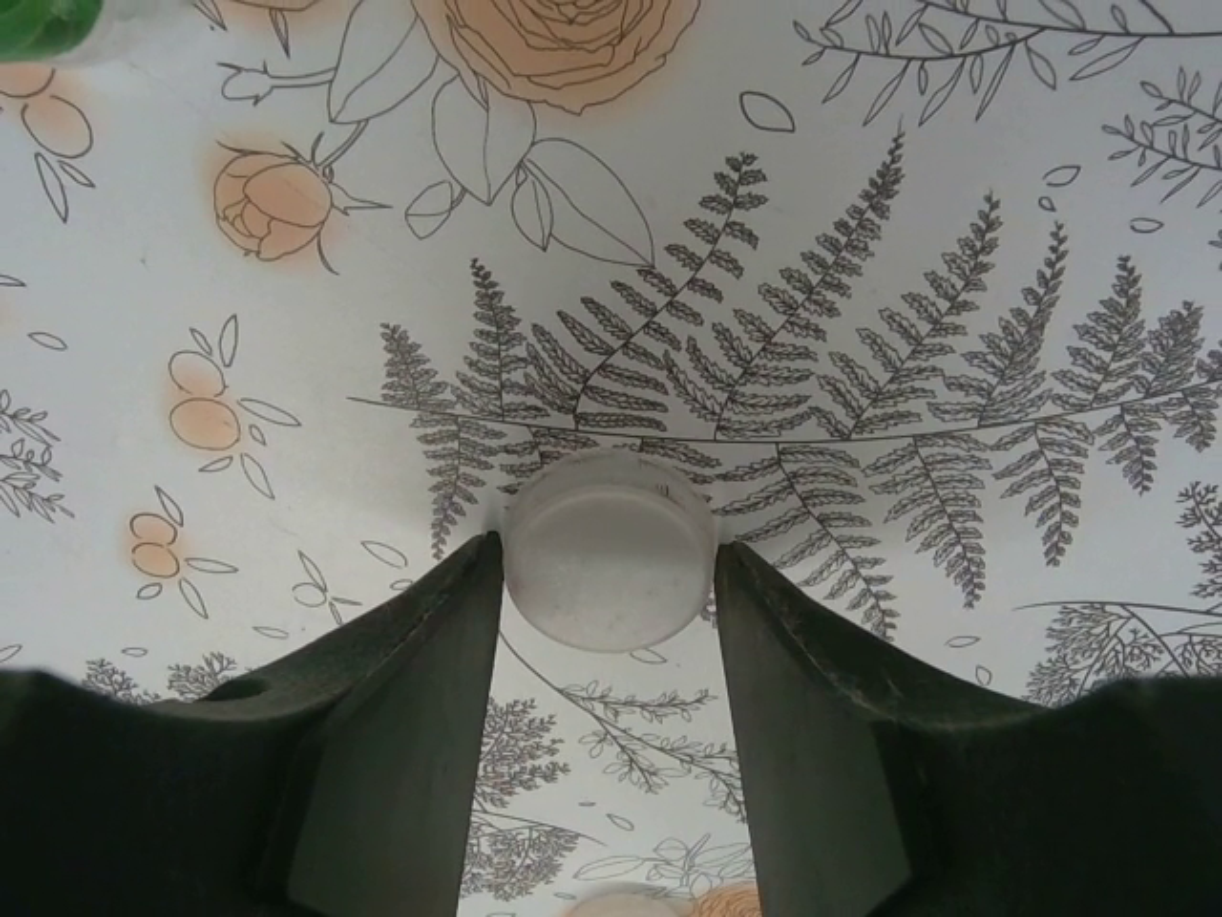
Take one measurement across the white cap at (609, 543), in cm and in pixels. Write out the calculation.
Real size ≈ 4.0 cm
Opposite edges: (609, 449), (609, 652)
Apparent size = 652 - 449 = 203 px
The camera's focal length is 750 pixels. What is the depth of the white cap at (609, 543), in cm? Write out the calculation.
Depth = focal length × real size / apparent size = 750 × 4.0 / 203 = 14.8 cm
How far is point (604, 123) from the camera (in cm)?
11.1
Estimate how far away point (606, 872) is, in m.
0.205
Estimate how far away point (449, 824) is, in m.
0.105
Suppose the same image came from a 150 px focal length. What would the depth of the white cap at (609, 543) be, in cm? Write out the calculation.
Depth = focal length × real size / apparent size = 150 × 4.0 / 203 = 3.0 cm
